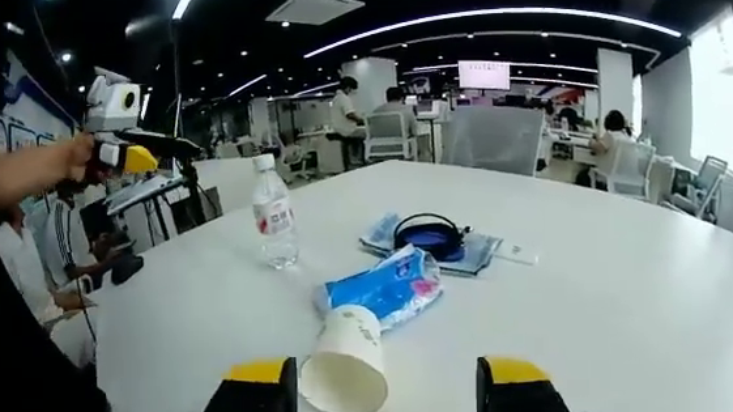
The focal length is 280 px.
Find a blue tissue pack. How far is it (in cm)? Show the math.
Position in the image: (386, 287)
Edges: (369, 268), (395, 326)
Apparent size = √((395 − 369)² + (326 − 268)²) = 64 px
Physical size ≈ 7.6 cm
Depth = focal length × physical size ÷ apparent size = 280 × 7.6 ÷ 64 = 33.2 cm
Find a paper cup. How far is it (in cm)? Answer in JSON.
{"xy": [346, 365], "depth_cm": 18.0}
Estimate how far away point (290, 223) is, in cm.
41.1
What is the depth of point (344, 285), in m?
0.319
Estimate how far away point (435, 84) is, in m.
3.403
